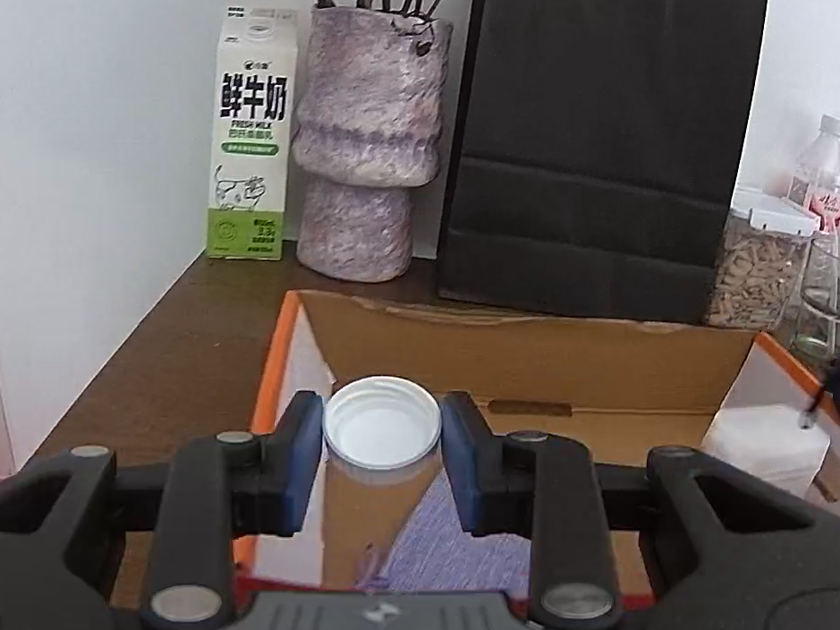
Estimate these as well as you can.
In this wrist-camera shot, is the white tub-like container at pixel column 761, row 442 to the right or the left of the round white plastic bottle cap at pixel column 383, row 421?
right
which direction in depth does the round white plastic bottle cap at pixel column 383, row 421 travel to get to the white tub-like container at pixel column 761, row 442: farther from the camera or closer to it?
farther
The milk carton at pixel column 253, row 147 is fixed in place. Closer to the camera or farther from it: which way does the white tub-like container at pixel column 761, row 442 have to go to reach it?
farther
